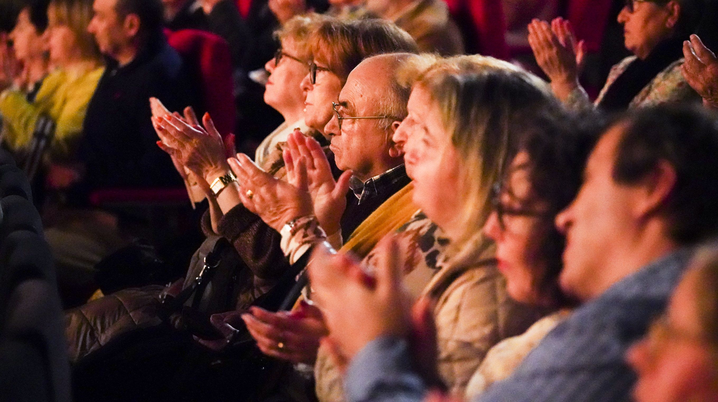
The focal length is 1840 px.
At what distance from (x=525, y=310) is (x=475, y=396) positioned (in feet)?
0.87

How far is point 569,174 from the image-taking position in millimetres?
2217

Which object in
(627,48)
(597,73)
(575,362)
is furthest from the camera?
(597,73)

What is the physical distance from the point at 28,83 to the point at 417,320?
317 inches

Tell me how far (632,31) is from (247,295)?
1803 mm

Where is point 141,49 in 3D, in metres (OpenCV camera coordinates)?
(-0.89, -0.62, 7.53)

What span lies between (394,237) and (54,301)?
2.32ft

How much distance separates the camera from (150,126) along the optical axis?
285 inches

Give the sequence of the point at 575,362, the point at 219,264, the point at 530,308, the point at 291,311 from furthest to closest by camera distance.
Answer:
the point at 219,264, the point at 291,311, the point at 530,308, the point at 575,362

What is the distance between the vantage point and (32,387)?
224cm

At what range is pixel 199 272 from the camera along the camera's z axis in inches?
185

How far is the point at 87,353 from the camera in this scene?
466 centimetres

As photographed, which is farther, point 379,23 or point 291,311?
point 379,23

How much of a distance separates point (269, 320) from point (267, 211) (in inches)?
33.6

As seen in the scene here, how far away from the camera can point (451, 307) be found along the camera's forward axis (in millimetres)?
2719

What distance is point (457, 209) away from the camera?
2.87 metres

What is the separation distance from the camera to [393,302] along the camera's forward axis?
6.76 ft

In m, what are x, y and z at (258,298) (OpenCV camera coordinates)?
(-0.22, 0.22, 4.09)

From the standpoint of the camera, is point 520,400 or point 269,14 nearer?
point 520,400

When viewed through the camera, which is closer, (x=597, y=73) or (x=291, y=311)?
(x=291, y=311)

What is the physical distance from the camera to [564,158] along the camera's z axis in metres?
2.23

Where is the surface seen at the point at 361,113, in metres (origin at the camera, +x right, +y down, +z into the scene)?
(0.01, -0.20, 4.23)

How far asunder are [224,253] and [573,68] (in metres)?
1.28
